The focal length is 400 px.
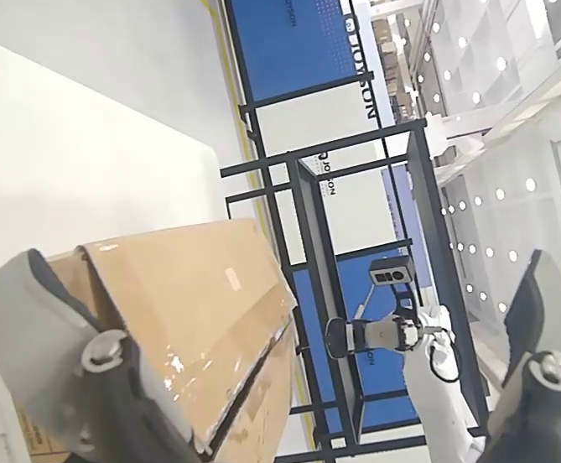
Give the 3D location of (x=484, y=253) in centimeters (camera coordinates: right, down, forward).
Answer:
(337.4, 36.7, 629.1)

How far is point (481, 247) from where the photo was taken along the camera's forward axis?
6.304m

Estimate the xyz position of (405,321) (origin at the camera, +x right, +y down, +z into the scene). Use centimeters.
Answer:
(18.7, 13.6, 58.5)

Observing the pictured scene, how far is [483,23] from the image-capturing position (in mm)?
5169

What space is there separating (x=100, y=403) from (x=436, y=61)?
665.2 cm

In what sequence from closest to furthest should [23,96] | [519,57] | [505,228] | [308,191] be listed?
[23,96] → [308,191] → [519,57] → [505,228]

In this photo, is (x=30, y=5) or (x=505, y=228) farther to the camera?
(x=505, y=228)

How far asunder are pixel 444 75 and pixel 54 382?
21.704ft

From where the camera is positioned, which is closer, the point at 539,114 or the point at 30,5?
the point at 30,5

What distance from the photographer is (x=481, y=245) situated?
6.306 meters

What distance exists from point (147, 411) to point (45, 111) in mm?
442

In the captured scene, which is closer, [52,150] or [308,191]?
[52,150]

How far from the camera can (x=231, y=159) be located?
3.020 m

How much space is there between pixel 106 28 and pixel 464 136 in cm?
537.1

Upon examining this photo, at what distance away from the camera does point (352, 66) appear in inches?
136.71

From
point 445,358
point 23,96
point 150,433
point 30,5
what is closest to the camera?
point 150,433

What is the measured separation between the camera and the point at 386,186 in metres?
3.221

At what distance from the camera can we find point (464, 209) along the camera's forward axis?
637.9 centimetres

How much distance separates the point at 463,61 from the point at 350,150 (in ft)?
12.081

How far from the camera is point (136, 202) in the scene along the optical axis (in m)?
0.561

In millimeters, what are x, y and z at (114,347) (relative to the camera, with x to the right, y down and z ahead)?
(-35, 24, 88)

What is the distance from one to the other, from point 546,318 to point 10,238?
1.319 feet

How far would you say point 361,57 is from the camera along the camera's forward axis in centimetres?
345.7
